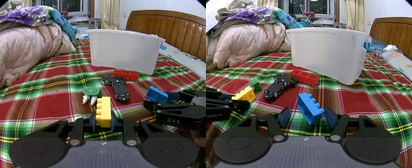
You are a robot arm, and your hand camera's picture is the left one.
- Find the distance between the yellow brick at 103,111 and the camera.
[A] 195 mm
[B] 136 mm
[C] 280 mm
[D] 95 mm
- [B] 136 mm
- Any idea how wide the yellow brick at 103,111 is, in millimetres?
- 22 mm
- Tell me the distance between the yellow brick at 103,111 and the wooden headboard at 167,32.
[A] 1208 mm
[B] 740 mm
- [A] 1208 mm
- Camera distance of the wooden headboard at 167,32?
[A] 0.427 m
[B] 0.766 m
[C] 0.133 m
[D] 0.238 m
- [B] 0.766 m
